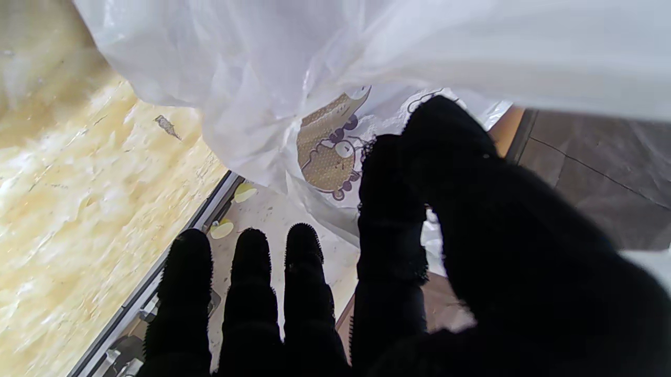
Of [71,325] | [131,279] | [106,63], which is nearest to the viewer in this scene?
[106,63]

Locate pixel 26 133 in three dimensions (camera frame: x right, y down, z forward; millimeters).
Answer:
(-156, -29, 148)

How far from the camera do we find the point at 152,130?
24.4 cm

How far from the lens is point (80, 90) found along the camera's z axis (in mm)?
162

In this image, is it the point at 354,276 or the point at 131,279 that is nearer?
the point at 131,279

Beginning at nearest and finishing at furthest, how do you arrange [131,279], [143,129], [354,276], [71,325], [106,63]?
[106,63]
[143,129]
[71,325]
[131,279]
[354,276]

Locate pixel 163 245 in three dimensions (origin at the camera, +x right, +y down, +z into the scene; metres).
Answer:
(-0.256, 0.093, 0.459)

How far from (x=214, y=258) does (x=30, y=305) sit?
12.22 inches

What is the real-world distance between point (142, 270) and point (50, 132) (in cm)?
34.5

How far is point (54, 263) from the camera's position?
9.28 inches

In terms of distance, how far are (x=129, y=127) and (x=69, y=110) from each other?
2.12 inches

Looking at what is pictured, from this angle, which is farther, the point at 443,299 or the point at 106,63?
the point at 443,299

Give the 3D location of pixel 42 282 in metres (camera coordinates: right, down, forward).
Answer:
(-0.235, 0.080, 0.236)

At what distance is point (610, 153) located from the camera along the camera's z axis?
596 millimetres

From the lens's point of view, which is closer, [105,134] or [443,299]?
[105,134]

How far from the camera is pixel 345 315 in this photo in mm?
508

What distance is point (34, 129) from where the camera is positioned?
5.95 inches

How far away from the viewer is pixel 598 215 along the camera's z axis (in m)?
0.550

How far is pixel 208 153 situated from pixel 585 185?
708mm

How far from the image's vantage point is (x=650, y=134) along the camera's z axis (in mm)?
616

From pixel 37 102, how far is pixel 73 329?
336 mm

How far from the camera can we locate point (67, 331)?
334 mm

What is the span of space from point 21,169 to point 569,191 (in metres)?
0.772
